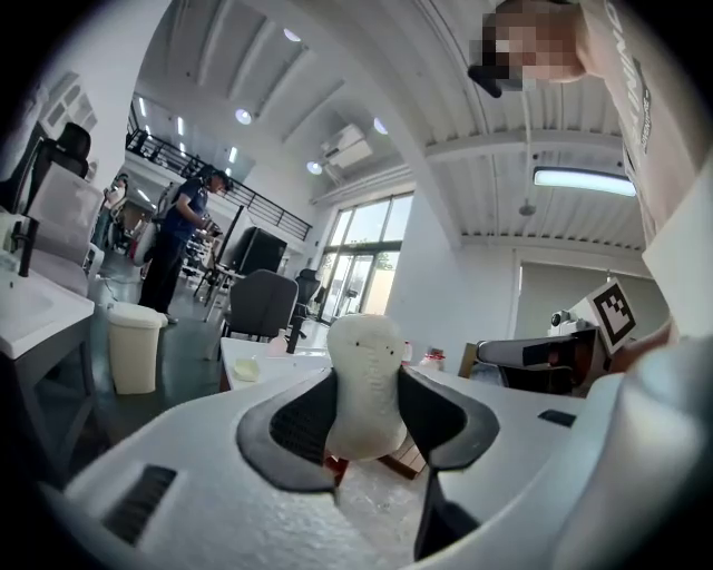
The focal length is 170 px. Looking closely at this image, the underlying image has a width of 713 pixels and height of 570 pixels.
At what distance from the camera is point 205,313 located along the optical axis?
6.492ft

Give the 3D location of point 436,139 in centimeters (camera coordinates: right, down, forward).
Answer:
(79.0, -151.7, 134.9)

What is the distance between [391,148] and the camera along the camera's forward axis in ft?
13.572

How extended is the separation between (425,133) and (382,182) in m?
3.590

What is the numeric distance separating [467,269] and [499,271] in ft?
1.840

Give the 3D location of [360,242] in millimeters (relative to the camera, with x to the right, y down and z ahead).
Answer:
(3, -1301, 5035)

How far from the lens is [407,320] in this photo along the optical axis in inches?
125.64

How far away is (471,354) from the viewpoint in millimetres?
2265

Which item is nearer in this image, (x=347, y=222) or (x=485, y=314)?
(x=485, y=314)

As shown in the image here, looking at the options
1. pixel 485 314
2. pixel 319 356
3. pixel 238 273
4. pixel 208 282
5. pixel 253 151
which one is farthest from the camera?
pixel 253 151

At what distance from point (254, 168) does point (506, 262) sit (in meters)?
7.803

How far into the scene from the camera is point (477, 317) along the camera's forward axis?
2430 mm

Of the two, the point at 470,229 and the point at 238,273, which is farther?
the point at 470,229

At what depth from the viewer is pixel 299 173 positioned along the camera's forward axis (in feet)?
19.439

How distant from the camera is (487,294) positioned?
2.421 metres

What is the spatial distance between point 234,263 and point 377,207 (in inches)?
188.13

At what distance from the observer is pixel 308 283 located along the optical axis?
2.308 metres
